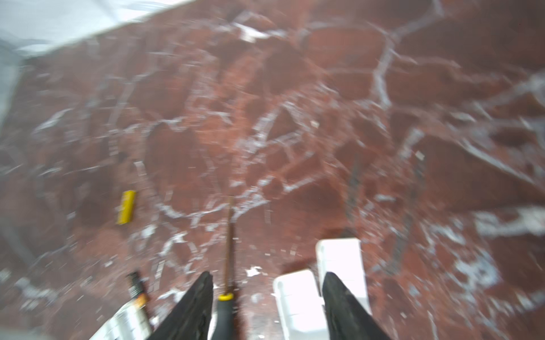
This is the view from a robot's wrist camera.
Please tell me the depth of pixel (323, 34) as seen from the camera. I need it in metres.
~0.238 metres.
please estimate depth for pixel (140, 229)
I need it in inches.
~10.5 inches.
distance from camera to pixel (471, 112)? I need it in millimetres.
~172 millimetres.
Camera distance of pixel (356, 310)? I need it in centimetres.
~6.8 centimetres.
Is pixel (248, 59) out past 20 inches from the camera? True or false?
False.
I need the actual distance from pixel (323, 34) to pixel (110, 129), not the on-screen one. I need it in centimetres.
~36.6 centimetres.
